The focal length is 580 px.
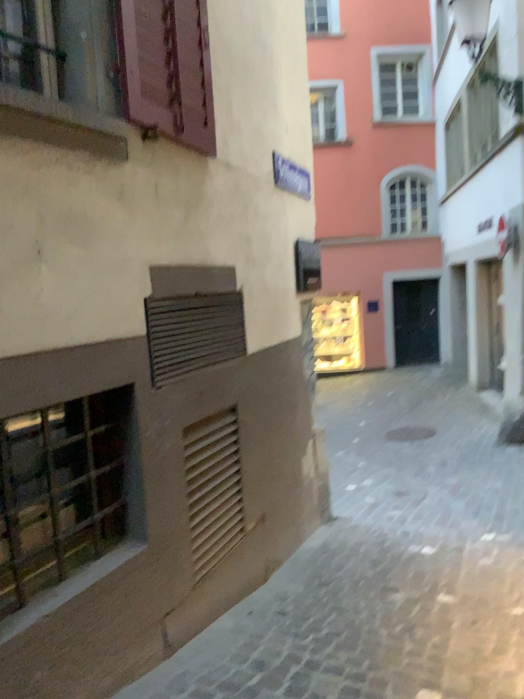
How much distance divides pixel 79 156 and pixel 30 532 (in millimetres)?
1379

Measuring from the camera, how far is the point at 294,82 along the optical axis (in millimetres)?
4191

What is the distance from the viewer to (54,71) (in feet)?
7.33

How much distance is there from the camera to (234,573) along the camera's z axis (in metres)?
3.04

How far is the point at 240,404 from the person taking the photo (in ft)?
10.3

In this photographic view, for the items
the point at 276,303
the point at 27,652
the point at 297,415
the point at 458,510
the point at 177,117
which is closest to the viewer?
the point at 27,652

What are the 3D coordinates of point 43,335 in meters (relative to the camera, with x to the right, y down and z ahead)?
(-0.73, -0.02, 1.94)

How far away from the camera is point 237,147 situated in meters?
3.22

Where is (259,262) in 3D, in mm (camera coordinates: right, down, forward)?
(-9, -481, 3500)

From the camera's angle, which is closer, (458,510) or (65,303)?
(65,303)

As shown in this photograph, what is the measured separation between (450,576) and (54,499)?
2.44 m

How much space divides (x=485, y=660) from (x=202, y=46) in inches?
121

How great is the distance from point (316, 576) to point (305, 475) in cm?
91

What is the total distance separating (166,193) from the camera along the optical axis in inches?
100

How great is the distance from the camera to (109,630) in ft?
7.13

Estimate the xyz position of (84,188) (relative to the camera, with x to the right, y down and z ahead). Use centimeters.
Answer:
(-64, -56, 210)

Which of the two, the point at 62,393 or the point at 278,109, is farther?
the point at 278,109

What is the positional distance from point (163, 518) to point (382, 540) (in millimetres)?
2146

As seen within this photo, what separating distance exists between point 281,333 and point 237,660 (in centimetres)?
197

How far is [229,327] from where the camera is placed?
3.07 metres

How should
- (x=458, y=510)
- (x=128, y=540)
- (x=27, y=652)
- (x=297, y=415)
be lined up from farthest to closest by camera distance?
(x=458, y=510) → (x=297, y=415) → (x=128, y=540) → (x=27, y=652)

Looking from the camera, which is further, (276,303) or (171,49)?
(276,303)

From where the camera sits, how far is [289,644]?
2588 millimetres
